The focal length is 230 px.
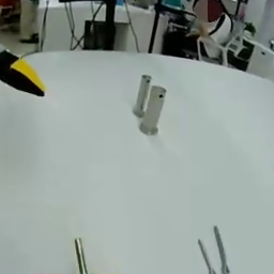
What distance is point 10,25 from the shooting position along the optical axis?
3.84 meters

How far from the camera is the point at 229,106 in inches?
18.57

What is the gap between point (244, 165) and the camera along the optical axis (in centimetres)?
31.2

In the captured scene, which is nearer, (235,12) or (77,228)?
(77,228)

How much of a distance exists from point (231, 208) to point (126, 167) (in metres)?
0.13

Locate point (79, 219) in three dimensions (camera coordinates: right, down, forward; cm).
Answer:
(-4.9, 7.2, 18.5)

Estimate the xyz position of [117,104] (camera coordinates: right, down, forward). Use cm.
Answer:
(-3.0, -5.2, 36.1)

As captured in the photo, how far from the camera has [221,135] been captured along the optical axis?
0.36 metres

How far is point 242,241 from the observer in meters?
0.21

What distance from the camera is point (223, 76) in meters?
0.65

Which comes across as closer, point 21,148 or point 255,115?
point 21,148

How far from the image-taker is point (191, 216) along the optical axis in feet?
0.71

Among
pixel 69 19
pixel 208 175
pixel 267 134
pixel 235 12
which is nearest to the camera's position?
pixel 208 175

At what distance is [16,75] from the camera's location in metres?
0.20

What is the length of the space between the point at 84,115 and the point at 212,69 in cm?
52.8

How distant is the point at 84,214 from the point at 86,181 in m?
0.04

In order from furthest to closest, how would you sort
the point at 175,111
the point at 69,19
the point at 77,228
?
1. the point at 69,19
2. the point at 175,111
3. the point at 77,228

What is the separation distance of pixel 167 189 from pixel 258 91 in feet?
1.99

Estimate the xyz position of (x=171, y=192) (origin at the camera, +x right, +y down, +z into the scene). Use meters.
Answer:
(0.038, 0.058, 0.236)

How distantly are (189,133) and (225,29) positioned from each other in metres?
1.98

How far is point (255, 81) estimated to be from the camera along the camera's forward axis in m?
0.76

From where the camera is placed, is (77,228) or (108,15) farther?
(108,15)

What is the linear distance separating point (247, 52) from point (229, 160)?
11.394ft
